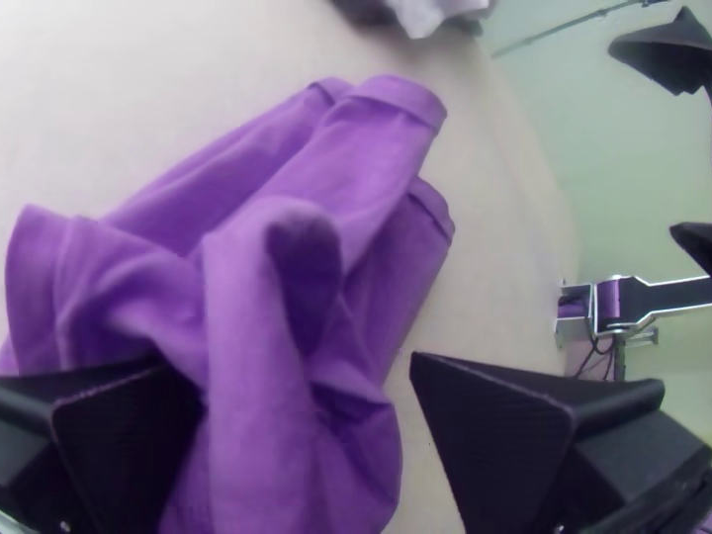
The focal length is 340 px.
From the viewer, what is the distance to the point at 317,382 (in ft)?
0.347

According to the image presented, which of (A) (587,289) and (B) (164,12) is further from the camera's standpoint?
(A) (587,289)

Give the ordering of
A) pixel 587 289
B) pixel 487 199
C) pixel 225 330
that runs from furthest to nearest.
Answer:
pixel 587 289 > pixel 487 199 > pixel 225 330

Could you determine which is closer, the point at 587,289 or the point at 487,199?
the point at 487,199

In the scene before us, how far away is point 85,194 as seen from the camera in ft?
0.347

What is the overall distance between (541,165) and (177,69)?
1.824ft

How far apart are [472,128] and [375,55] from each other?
0.143 meters

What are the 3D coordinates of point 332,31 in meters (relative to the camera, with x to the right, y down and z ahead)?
(-0.012, -0.183, 0.218)

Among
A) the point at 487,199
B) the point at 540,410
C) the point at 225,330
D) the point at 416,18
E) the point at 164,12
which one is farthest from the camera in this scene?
the point at 487,199

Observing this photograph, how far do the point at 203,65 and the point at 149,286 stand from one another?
0.138m

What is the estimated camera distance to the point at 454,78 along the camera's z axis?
33.7 centimetres

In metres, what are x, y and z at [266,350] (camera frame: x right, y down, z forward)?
(-0.020, 0.019, 0.073)

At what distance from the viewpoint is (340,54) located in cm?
21.8

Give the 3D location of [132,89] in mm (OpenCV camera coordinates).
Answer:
(-104, -87, 121)

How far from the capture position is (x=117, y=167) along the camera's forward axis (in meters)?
0.116

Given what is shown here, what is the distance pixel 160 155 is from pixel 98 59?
0.068 meters

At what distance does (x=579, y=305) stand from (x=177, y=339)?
514 mm

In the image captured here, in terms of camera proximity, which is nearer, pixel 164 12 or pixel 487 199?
pixel 164 12

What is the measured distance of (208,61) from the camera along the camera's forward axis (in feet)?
0.490

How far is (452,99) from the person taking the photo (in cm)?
31.8

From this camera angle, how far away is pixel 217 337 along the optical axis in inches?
2.82

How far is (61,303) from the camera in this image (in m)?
0.063

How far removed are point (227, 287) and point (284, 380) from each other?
0.99 inches
